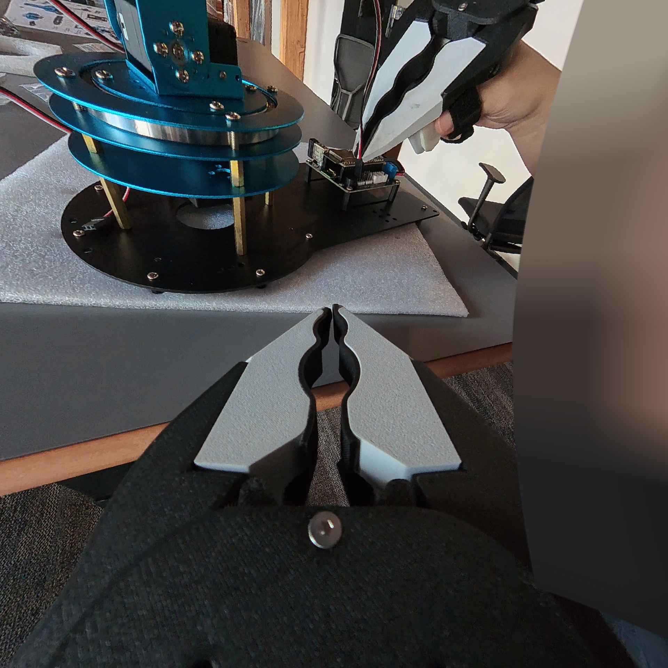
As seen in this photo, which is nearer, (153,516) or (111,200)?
(153,516)

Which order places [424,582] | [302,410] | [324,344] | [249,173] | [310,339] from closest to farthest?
[424,582], [302,410], [310,339], [324,344], [249,173]

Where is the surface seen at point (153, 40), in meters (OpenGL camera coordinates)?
(-0.071, 0.115, -0.110)

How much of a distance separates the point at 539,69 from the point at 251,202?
0.880ft

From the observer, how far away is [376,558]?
0.153 feet

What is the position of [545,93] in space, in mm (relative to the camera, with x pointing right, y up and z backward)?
(188, 214, -249)

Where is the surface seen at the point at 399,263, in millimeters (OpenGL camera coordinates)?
(50, 54, -215)

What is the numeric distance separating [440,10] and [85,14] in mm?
847

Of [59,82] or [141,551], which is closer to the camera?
[141,551]

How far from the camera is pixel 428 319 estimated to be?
0.186 meters

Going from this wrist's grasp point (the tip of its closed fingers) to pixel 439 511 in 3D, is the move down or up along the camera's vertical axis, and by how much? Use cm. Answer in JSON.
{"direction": "down", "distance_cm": 5.0}

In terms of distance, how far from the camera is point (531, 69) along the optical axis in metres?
0.233

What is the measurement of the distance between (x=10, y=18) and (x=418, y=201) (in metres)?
0.806

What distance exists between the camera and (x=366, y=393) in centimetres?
8.3

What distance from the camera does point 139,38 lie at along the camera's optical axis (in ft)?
0.391

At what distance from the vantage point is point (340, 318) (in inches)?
4.75

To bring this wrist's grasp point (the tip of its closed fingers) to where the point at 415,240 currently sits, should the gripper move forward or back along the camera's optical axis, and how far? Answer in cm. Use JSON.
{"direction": "forward", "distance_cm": 9.0}

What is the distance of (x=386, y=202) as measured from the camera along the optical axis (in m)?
0.269

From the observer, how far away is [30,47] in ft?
1.236

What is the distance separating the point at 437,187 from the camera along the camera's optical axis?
287.1cm

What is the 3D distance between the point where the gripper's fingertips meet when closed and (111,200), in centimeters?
13.8

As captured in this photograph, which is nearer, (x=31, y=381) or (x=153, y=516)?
(x=153, y=516)

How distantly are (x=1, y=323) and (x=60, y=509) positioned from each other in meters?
1.159

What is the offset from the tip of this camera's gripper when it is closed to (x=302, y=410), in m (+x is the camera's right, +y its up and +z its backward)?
(-0.008, -0.036, 0.075)

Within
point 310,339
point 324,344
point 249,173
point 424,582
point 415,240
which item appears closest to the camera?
point 424,582

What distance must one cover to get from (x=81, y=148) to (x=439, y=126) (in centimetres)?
23.9

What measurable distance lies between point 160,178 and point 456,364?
0.188 m
